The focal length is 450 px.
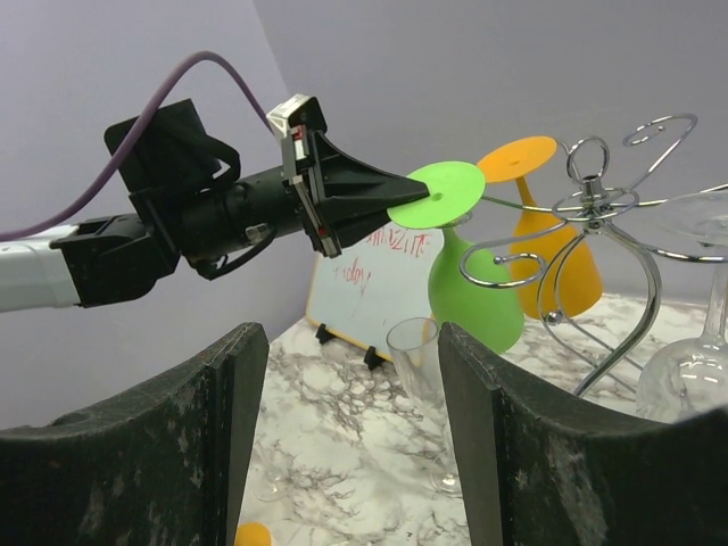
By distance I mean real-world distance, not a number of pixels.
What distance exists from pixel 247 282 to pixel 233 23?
0.516 metres

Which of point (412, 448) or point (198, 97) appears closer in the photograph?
point (412, 448)

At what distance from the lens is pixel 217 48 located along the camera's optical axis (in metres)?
0.848

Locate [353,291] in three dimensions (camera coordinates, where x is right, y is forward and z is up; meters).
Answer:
(-0.026, 0.820, -0.028)

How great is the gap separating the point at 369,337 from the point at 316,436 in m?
0.189

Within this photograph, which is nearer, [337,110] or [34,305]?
[34,305]

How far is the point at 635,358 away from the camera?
599 millimetres

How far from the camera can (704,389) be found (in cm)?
24.5

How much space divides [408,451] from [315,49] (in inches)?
29.32

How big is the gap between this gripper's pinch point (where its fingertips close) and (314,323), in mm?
767

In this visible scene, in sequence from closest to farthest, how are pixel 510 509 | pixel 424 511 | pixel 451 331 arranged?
pixel 510 509
pixel 451 331
pixel 424 511

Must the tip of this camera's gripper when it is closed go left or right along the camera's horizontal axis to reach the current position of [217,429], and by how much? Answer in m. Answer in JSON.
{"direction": "left", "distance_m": 0.028}

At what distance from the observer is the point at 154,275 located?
352 millimetres

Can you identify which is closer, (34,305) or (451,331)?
(451,331)

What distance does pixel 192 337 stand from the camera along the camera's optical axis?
34.27 inches

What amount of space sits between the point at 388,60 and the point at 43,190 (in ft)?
1.952

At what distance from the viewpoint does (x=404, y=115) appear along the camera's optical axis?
81.7 cm

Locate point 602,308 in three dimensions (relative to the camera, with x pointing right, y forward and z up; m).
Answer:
(0.376, 0.710, -0.052)

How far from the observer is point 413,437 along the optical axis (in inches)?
23.64

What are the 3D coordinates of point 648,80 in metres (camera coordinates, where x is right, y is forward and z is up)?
(0.352, 0.551, 0.246)

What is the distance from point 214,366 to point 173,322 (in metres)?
0.812

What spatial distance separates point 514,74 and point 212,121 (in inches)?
21.88

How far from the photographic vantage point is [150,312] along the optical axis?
807 millimetres

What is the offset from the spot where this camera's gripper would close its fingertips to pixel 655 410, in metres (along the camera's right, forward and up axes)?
(0.182, 0.121, -0.062)

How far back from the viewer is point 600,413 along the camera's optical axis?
0.072 metres

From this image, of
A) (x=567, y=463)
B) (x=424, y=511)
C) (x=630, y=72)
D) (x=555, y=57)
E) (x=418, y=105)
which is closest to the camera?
(x=567, y=463)

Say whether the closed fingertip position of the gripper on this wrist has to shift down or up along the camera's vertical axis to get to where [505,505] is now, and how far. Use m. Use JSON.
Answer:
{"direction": "down", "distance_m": 0.020}
